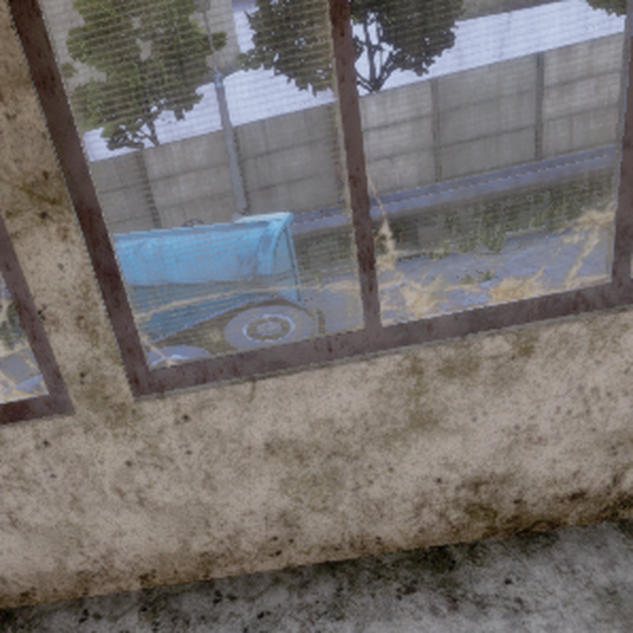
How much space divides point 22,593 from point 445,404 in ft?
5.72

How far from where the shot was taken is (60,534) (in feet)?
7.55

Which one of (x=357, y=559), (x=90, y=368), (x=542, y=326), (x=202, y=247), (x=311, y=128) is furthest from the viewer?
(x=311, y=128)

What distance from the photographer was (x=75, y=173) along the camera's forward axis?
1.90m

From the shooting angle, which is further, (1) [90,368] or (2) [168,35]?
(2) [168,35]

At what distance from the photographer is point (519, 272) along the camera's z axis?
17.3 metres

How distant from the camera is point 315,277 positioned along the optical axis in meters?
18.9

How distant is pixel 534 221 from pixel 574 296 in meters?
18.4

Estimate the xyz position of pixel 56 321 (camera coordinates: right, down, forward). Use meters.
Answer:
(-0.80, 0.02, 2.01)

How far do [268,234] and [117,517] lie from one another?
39.5ft

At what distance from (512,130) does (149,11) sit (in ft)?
41.7

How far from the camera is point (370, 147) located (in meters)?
22.0

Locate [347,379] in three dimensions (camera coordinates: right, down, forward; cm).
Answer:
(9, 21, 219)

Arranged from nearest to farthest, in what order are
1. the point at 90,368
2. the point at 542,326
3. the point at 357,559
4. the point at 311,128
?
1. the point at 90,368
2. the point at 542,326
3. the point at 357,559
4. the point at 311,128

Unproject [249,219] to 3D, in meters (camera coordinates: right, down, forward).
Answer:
(-1.51, -1.92, 14.83)

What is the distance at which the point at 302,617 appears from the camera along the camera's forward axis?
87.6 inches

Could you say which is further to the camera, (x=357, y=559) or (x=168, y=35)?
(x=168, y=35)

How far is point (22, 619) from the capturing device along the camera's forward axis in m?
2.34

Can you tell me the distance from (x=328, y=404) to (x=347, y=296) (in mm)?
15569

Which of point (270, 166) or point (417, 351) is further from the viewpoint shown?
point (270, 166)

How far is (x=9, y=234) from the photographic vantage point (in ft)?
6.24

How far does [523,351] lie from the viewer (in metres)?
2.23

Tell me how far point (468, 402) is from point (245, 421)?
28.3 inches
